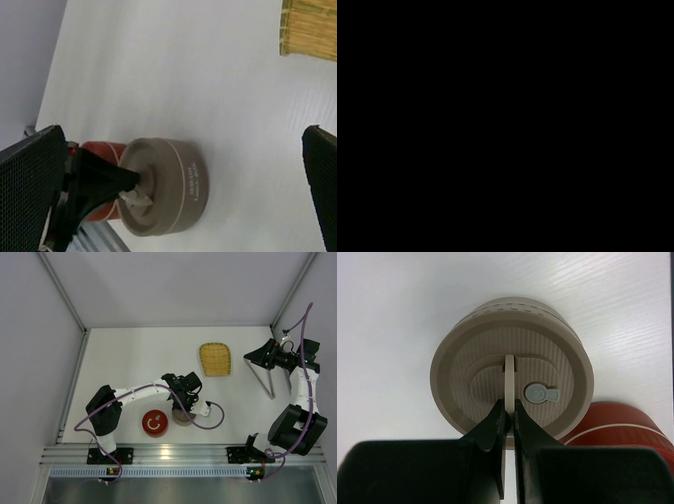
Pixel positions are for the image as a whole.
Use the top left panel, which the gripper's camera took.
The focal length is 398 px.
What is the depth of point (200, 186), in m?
0.465
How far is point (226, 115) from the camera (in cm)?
46.8
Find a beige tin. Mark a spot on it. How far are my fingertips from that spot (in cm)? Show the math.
Where the fingertips would meet: at (180, 132), depth: about 14.9 cm
Beige tin: at (165, 186), depth: about 44.8 cm
Forward = object depth - fingertip depth = 44.8 - 14.9 = 29.9 cm
Right of the fingertips: about -2.4 cm
Down from the fingertips: about 10.2 cm
Straight-line distance = sqrt(forward^2 + right^2 + down^2) = sqrt(29.9^2 + (-2.4)^2 + 10.2^2) = 31.7 cm
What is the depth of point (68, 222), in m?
0.371
